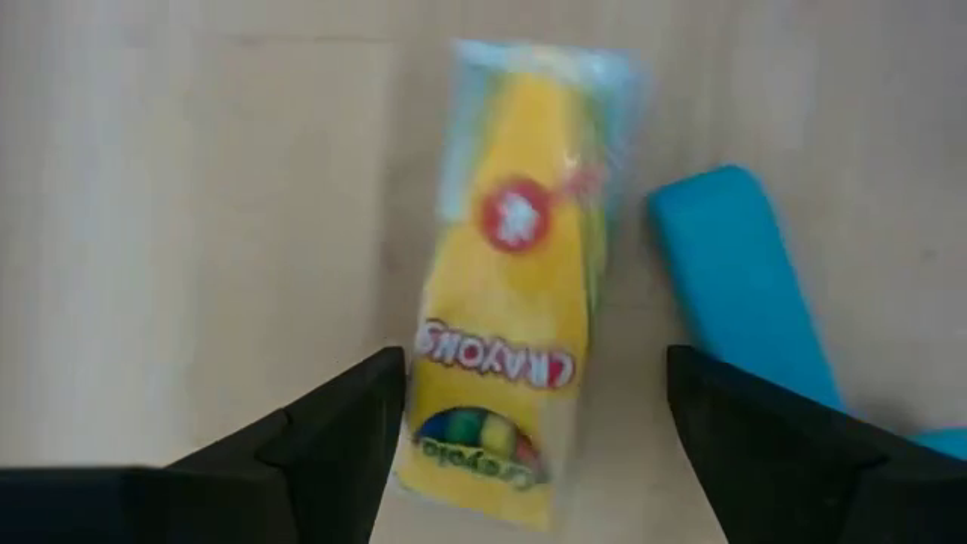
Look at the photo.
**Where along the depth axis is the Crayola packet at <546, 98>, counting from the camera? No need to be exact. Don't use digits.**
four inches

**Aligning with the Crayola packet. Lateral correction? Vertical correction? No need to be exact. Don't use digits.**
zero inches to the right, then two inches up

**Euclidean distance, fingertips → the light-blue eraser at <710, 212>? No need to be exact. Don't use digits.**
two inches

